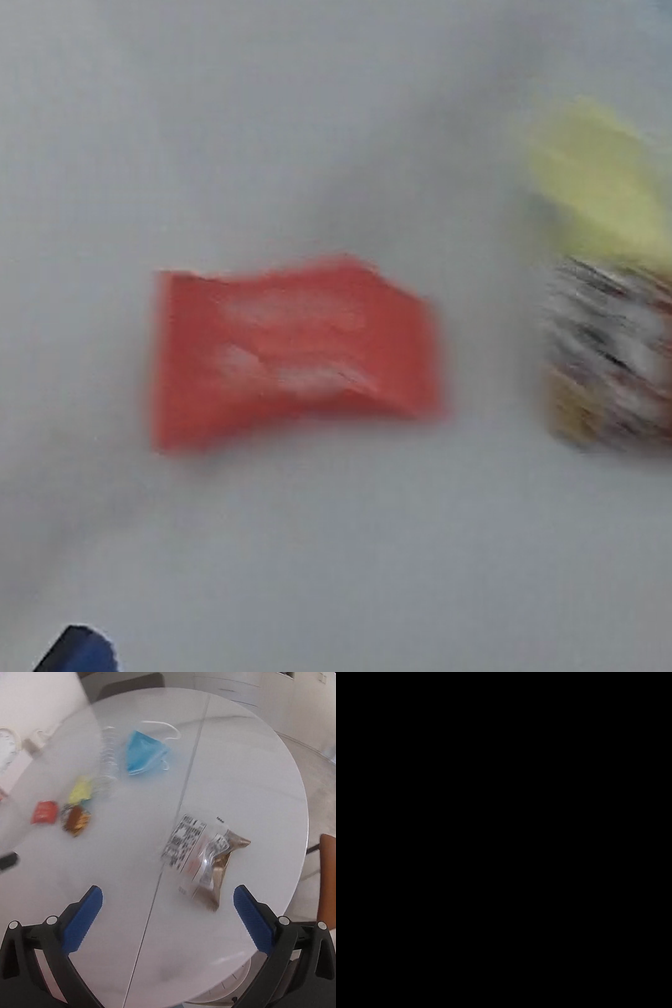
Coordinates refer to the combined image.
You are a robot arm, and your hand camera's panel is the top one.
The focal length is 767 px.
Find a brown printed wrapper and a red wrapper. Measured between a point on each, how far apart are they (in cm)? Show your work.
Brown printed wrapper: at (650, 367), depth ≈ 19.7 cm
Red wrapper: at (295, 356), depth ≈ 20.4 cm
Gap in the image plane ≈ 9.5 cm
Depth gap = 20.4 − 19.7 = 0.7 cm
Total distance = √(gap in the image plane² + depth gap²) = √(9.5² + 0.7²) = 9.5 cm
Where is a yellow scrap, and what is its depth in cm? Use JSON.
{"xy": [601, 187], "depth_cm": 21.2}
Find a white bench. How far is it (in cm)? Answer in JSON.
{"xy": [377, 598], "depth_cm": 20.0}
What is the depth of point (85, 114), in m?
0.273
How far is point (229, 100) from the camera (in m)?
0.268
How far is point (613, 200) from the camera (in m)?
0.211
